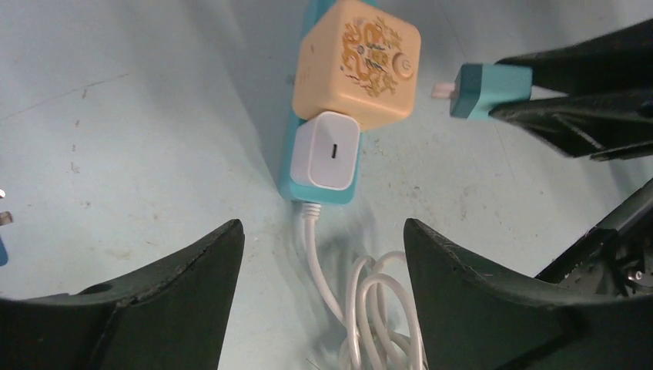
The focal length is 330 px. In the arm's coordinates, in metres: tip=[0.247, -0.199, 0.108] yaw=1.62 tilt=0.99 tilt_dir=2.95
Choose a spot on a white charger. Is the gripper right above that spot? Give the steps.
White charger: pixel (327, 139)
Going straight down, the gripper lands at: (278, 218)
Gap right in the picture ≈ 0.012 m
Gap up in the picture ≈ 0.046 m
Picture right, in the arm's axes = (cos(yaw), sin(yaw)) = (cos(1.62), sin(1.62)) = (-0.049, 0.999)
Picture up, in the arm's axes = (-sin(yaw), cos(yaw)) = (-0.999, -0.049)
Move = gap right · picture right + gap up · picture up = 0.012 · (-0.049, 0.999) + 0.046 · (-0.999, -0.049) = (-0.047, 0.010) m
New position = tip + move = (0.247, -0.199) + (-0.047, 0.010) = (0.200, -0.189) m
Distance to move = √((-0.047)² + 0.010²) = 0.048 m
Lined up (within 0.02 m)? 0.048 ≥ 0.02, so no
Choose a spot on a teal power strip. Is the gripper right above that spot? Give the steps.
Teal power strip: pixel (293, 192)
Going straight down, the gripper lands at: (278, 218)
Gap right in the picture ≈ 0.004 m
Gap up in the picture ≈ 0.018 m
Picture right, in the arm's axes = (cos(yaw), sin(yaw)) = (cos(1.62), sin(1.62)) = (-0.049, 0.999)
Picture up, in the arm's axes = (-sin(yaw), cos(yaw)) = (-0.999, -0.049)
Move = gap right · picture right + gap up · picture up = 0.004 · (-0.049, 0.999) + 0.018 · (-0.999, -0.049) = (-0.018, 0.003) m
New position = tip + move = (0.247, -0.199) + (-0.018, 0.003) = (0.229, -0.196) m
Distance to move = √((-0.018)² + 0.003²) = 0.018 m
Lined up (within 0.02 m)? 0.018 < 0.02, so yes
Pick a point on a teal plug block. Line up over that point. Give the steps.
Teal plug block: pixel (490, 84)
Going straight down, the gripper lands at: (278, 218)
Gap right in the picture ≈ 0.121 m
Gap up in the picture ≈ 0.088 m
Picture right, in the arm's axes = (cos(yaw), sin(yaw)) = (cos(1.62), sin(1.62)) = (-0.049, 0.999)
Picture up, in the arm's axes = (-sin(yaw), cos(yaw)) = (-0.999, -0.049)
Move = gap right · picture right + gap up · picture up = 0.121 · (-0.049, 0.999) + 0.088 · (-0.999, -0.049) = (-0.094, 0.117) m
New position = tip + move = (0.247, -0.199) + (-0.094, 0.117) = (0.153, -0.082) m
Distance to move = √((-0.094)² + 0.117²) = 0.150 m
Lined up before the move (within 0.02 m)? 0.150 ≥ 0.02, so no
